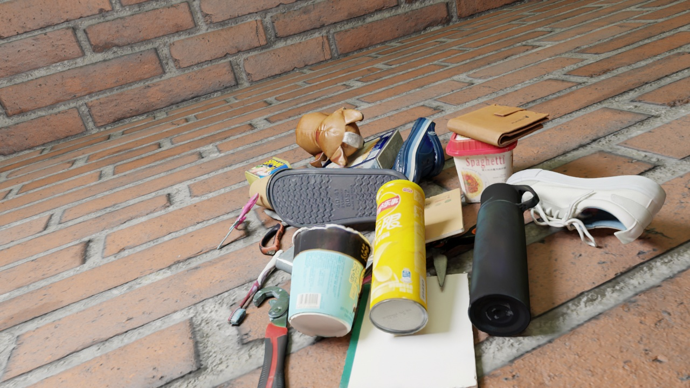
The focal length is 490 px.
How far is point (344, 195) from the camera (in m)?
0.854
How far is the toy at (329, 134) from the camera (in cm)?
106.0
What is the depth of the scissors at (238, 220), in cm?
97.2
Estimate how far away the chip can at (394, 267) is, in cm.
64.9
